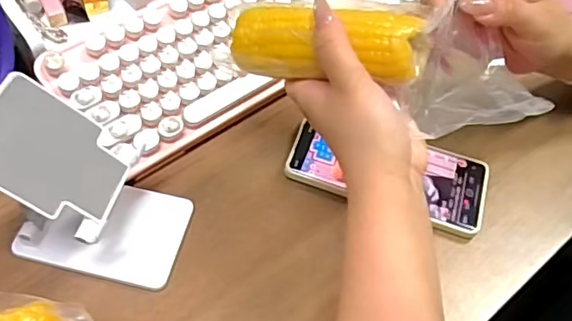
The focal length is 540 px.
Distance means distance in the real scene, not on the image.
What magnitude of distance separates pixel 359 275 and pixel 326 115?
0.10 metres

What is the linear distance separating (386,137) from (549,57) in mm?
178

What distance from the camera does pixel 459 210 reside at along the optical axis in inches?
17.63

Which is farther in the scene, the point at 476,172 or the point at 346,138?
the point at 476,172

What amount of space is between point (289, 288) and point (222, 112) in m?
0.16

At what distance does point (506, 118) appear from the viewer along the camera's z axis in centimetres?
33.1

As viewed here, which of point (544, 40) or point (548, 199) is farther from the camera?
point (548, 199)

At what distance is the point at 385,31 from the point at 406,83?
0.04m

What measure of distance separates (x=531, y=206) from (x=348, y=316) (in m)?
0.24

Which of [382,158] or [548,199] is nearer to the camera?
[382,158]

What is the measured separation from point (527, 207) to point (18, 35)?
0.46m

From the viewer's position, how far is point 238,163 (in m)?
0.46

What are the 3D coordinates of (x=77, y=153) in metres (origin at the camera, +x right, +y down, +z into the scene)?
(-0.143, -0.005, 0.364)

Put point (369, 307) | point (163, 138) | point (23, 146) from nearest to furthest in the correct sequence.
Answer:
point (369, 307), point (23, 146), point (163, 138)

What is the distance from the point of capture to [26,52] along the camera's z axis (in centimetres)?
45.3

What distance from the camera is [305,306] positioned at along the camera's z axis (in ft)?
1.29

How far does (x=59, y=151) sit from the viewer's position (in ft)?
1.17

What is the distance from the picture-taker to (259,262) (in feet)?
1.35

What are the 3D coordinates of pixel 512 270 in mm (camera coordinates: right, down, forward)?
(177, 86, 431)

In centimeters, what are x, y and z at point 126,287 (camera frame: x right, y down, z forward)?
(-11.8, 9.3, 39.2)

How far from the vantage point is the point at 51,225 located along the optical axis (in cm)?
40.1

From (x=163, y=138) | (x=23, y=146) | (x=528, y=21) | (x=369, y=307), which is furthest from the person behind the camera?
(x=163, y=138)

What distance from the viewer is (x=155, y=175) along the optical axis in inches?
17.83
